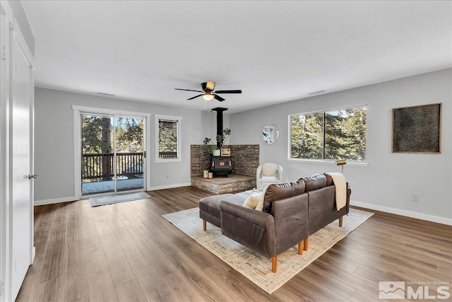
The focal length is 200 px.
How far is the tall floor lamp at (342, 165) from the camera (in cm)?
357.4
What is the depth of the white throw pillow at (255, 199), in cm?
223.2
